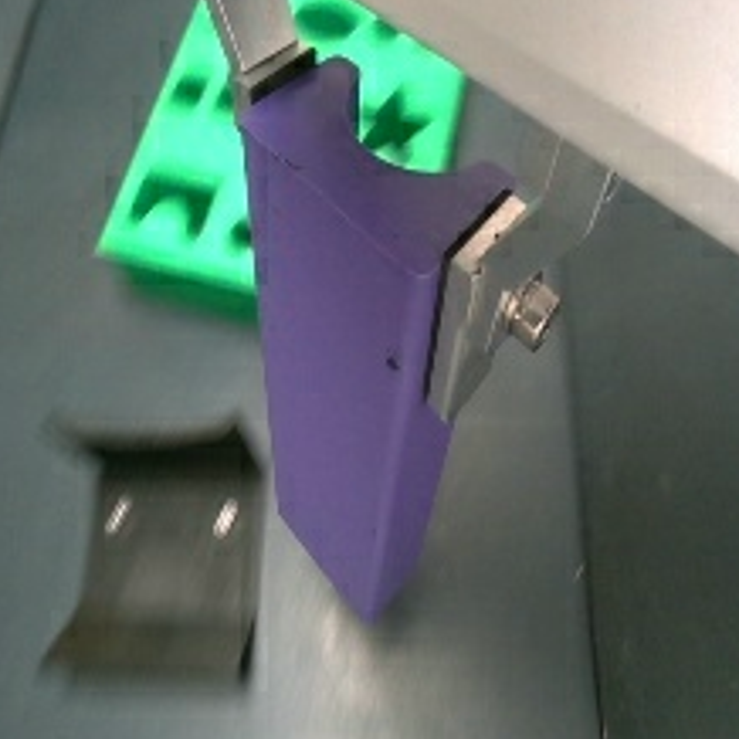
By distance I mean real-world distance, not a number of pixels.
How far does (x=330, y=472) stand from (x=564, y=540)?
0.203m

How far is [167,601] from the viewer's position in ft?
1.077

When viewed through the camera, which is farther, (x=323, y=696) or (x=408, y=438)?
(x=323, y=696)

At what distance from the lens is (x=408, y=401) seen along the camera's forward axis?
145mm

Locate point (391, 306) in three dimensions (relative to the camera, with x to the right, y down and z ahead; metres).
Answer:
(0.005, -0.011, 0.125)

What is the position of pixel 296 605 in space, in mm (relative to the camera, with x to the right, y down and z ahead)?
(-47, 113, 332)

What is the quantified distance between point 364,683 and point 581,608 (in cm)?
13.6

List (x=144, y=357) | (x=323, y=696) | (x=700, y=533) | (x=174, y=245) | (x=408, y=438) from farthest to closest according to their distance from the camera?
(x=144, y=357) → (x=174, y=245) → (x=323, y=696) → (x=700, y=533) → (x=408, y=438)

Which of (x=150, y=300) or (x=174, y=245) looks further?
(x=150, y=300)

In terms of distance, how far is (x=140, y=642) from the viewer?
0.304 metres

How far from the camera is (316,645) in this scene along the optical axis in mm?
323

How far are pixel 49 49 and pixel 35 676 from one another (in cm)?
45.0

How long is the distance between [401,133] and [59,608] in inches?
13.72

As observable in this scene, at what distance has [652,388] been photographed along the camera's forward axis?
31.7 centimetres

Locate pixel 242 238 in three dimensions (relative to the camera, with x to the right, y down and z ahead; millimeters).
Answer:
(-91, -70, 377)

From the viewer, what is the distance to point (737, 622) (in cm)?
25.8

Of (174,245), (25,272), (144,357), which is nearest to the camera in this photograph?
(174,245)

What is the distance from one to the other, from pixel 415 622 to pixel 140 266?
26.4cm

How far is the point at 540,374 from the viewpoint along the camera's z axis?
0.374 meters

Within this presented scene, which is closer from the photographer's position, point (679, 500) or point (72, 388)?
point (679, 500)

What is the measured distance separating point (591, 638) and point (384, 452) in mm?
225

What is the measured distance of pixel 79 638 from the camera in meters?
0.304

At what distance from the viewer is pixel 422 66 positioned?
409mm
